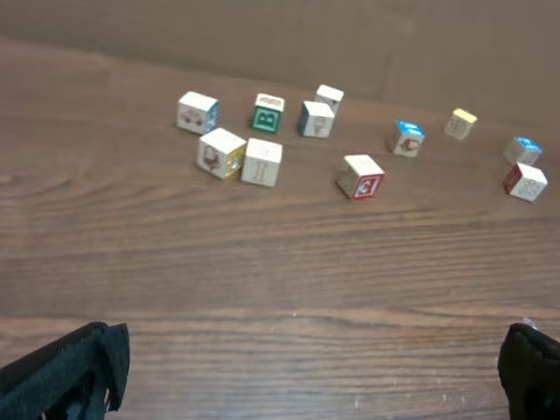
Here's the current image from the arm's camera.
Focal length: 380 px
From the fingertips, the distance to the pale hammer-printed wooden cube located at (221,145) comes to 0.259 m.
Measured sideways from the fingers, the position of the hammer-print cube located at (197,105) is 0.098 m to the left.
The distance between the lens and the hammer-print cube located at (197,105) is 0.368 m.
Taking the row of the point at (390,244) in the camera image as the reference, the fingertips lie below it.
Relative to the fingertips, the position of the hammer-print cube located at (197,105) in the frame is higher.
